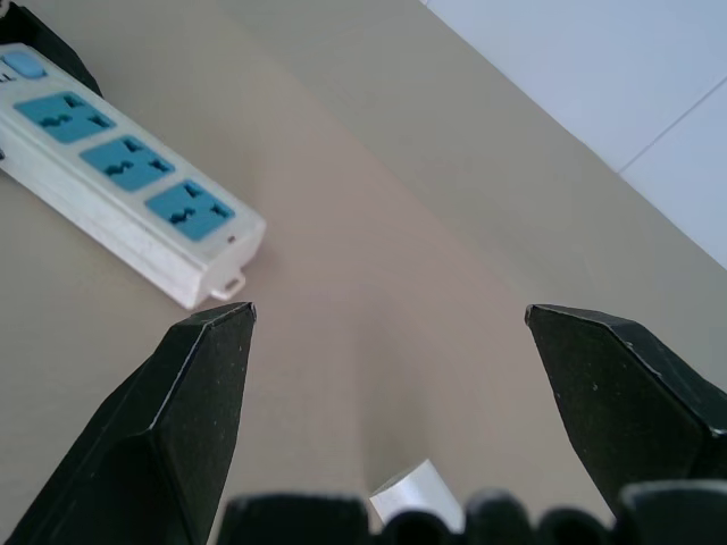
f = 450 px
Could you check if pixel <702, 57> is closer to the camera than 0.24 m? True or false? false
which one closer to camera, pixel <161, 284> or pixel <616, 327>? pixel <616, 327>
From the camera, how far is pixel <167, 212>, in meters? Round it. 0.21 m
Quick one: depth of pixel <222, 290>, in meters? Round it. 0.24 m
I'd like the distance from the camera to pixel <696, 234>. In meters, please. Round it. 0.55 m
